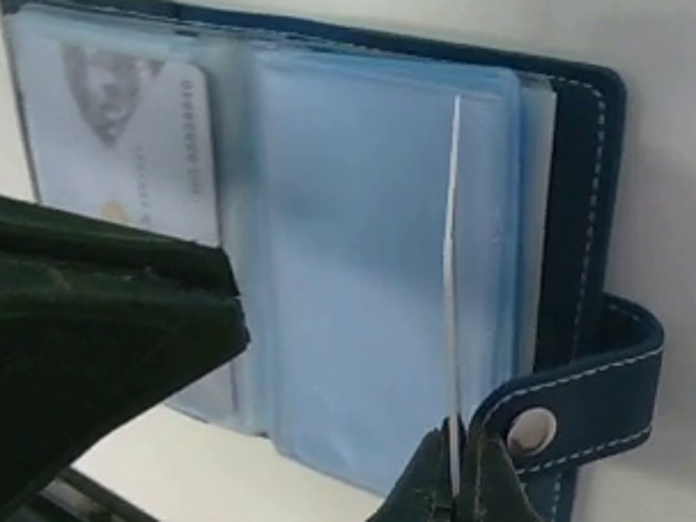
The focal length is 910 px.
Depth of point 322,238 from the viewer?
about 18.5 centimetres

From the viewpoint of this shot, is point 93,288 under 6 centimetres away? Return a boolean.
false

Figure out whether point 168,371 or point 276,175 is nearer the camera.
point 168,371

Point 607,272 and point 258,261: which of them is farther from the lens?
point 258,261

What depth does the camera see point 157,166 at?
about 20.5 centimetres

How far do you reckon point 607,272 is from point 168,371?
about 8.0 centimetres

